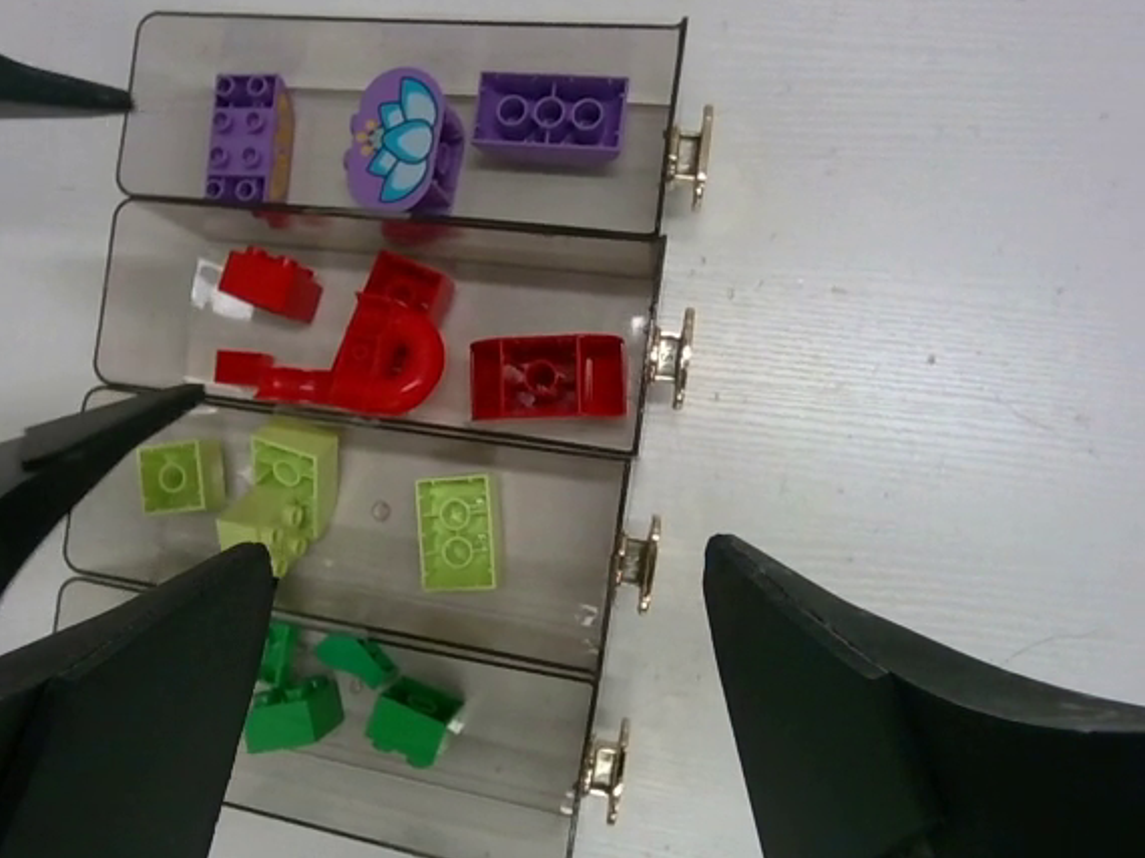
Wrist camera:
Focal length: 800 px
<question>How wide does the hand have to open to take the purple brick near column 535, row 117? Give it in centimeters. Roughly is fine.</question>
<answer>4 centimeters</answer>
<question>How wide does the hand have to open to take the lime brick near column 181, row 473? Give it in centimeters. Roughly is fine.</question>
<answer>4 centimeters</answer>
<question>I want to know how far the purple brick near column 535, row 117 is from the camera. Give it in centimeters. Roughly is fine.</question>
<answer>33 centimeters</answer>
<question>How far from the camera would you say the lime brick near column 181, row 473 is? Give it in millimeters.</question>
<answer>359 millimeters</answer>
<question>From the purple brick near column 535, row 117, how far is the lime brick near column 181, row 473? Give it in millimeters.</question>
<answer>220 millimeters</answer>
